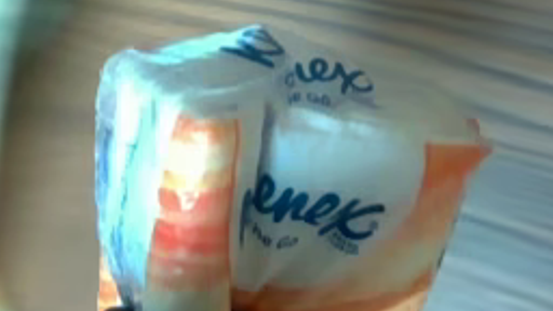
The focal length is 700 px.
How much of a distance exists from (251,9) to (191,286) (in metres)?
0.110

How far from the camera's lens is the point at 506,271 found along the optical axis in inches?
7.23

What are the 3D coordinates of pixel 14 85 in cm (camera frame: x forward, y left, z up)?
(20.6, 8.0, 2.1)

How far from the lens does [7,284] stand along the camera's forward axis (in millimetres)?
243

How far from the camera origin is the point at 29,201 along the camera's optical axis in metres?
0.224

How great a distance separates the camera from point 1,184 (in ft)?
0.736

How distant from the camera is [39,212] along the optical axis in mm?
225

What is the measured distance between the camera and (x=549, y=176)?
17.0cm

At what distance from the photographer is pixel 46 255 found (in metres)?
0.231

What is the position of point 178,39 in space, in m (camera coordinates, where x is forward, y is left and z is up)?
(0.183, 0.026, 0.031)

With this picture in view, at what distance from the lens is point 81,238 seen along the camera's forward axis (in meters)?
0.223

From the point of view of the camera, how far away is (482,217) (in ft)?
0.589

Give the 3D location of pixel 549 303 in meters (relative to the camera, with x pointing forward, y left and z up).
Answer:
(0.184, -0.066, -0.036)

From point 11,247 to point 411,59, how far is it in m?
0.149
